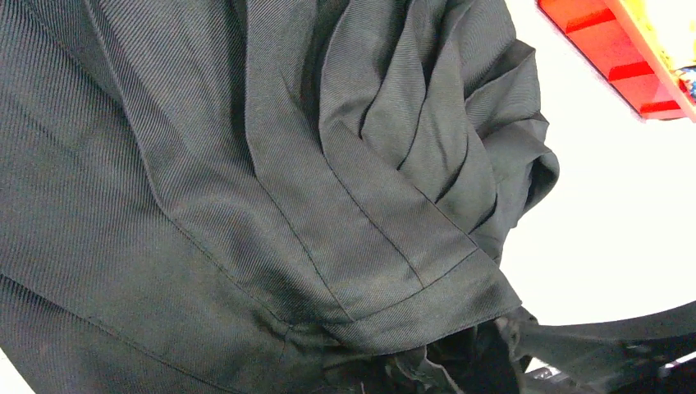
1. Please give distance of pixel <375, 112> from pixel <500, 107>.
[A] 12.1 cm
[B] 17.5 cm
B
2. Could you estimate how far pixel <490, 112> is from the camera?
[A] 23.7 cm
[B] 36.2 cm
B
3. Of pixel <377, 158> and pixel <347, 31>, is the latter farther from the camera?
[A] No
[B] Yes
A
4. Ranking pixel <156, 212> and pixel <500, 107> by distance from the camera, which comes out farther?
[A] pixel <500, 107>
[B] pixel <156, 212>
A
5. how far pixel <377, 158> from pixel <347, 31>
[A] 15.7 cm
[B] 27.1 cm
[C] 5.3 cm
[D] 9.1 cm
D
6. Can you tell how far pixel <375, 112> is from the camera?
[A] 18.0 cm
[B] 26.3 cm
B
